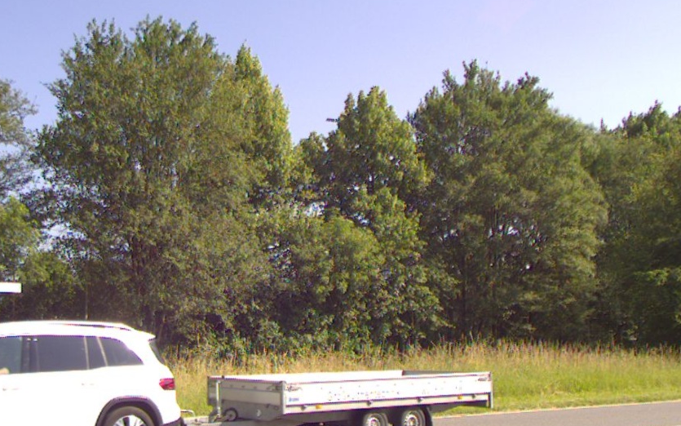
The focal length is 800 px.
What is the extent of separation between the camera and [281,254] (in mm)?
31673

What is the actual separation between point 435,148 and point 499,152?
3562 millimetres

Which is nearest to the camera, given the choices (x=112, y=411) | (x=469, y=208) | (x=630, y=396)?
(x=112, y=411)

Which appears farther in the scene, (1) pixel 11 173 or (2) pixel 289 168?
(2) pixel 289 168

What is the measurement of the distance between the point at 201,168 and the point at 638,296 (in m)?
16.6

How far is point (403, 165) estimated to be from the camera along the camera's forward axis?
36196mm

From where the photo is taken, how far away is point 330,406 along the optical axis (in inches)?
448

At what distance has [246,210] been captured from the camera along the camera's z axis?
103 feet

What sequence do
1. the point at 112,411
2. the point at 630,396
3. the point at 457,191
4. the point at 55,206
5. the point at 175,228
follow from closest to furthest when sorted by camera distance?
the point at 112,411 → the point at 630,396 → the point at 175,228 → the point at 55,206 → the point at 457,191

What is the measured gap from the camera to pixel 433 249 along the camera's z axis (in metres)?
36.0

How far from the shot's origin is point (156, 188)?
24.9 metres

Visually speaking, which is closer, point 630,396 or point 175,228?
point 630,396

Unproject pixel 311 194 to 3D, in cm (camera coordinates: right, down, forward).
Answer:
(-132, -74, 3449)

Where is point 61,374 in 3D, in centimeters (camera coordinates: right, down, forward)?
(-307, 170, 843)

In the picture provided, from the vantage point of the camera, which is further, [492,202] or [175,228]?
[492,202]

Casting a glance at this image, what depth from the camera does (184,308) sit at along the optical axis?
2563 centimetres

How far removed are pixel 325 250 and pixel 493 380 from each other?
2120 cm

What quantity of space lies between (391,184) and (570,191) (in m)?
7.54

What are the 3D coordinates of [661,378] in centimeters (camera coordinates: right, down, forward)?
(945, 486, 2620)

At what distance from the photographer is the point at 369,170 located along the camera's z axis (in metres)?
36.3

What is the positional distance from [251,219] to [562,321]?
1805cm

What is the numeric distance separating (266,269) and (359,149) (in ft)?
24.4

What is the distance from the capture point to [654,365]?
2651 centimetres
